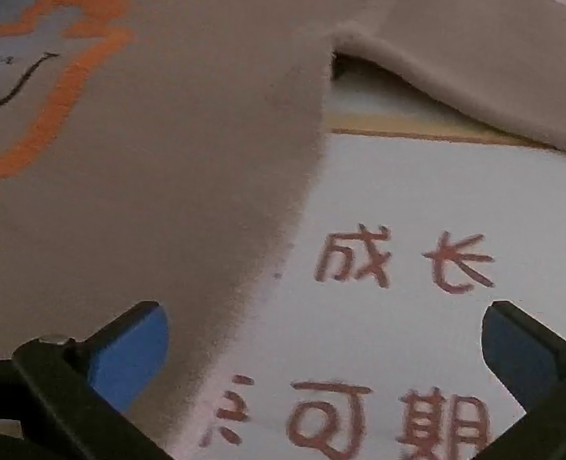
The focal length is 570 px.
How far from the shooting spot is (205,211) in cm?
20.9

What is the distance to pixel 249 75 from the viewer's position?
25.7cm

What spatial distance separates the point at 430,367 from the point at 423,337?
0.43 inches

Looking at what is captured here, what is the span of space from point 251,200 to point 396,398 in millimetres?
87

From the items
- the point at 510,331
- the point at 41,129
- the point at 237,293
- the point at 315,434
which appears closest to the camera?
the point at 510,331

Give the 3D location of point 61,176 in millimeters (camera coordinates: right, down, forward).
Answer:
(-95, -21, 231)

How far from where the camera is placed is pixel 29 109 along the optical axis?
0.861 ft

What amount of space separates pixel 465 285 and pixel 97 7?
271mm

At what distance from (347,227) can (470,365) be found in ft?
0.225

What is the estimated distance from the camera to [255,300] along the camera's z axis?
0.642 feet

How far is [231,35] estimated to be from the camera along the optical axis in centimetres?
28.1

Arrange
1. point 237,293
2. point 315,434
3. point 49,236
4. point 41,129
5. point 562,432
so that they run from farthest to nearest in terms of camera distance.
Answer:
point 41,129, point 49,236, point 237,293, point 315,434, point 562,432

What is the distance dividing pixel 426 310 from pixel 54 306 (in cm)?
12.8

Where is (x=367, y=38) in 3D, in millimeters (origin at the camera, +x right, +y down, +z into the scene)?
(38, -87, 252)

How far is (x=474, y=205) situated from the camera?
0.695 ft

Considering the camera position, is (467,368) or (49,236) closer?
(467,368)

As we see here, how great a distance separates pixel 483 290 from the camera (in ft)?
0.618

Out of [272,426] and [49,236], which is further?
[49,236]

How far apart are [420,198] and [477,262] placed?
36 mm

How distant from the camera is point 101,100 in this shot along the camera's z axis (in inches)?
10.22

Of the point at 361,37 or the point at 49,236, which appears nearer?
the point at 49,236

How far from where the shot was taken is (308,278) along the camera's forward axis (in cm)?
19.9

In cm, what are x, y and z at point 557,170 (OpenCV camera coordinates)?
(11.3, -2.3, 21.8)
